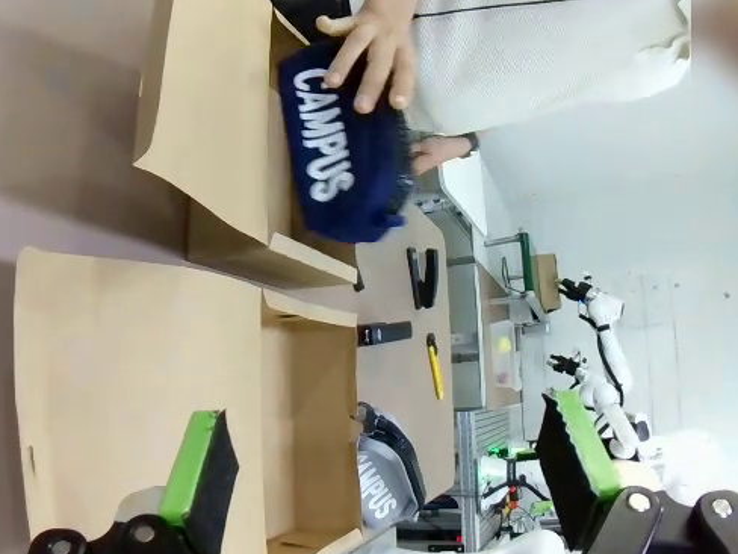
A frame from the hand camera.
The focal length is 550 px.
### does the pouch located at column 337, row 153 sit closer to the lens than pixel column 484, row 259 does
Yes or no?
Yes.

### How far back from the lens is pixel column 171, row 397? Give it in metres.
0.326 metres.

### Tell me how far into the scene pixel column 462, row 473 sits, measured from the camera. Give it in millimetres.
1965 millimetres.

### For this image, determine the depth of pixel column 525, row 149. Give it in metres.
3.298 metres.

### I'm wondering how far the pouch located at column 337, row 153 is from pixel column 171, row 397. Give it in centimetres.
28.3 centimetres.

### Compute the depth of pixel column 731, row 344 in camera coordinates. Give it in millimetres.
2945 millimetres.

